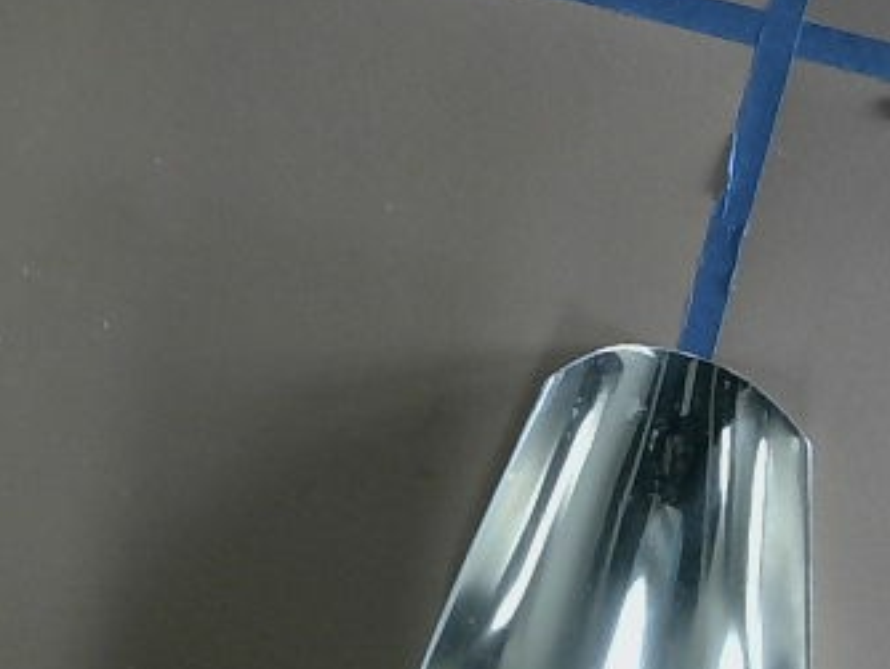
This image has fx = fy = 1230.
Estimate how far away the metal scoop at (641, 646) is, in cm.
32.1
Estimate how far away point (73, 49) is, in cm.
33.2
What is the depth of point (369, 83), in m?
0.333
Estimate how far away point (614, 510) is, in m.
0.318
